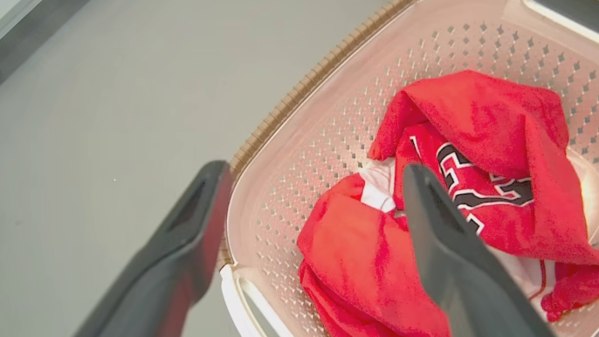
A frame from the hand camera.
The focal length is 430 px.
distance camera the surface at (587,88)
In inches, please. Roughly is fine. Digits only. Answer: 12
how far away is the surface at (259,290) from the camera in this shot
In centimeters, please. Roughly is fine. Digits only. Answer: 28
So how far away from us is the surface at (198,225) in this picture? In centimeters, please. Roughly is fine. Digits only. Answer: 9
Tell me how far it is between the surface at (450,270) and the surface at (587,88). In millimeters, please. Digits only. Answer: 314
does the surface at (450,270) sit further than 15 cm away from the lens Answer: no
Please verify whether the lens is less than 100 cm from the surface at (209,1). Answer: yes
